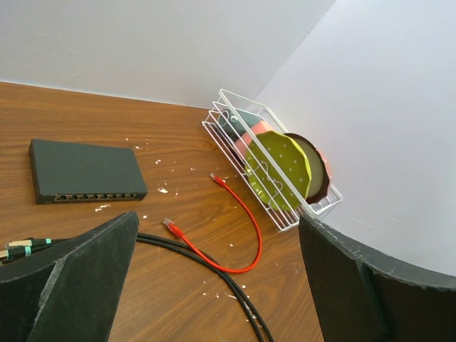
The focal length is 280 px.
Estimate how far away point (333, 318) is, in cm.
10.0
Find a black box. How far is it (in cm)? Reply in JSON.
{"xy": [72, 172], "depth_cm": 40.9}
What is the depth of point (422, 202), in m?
0.72
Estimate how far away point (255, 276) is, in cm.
54.0
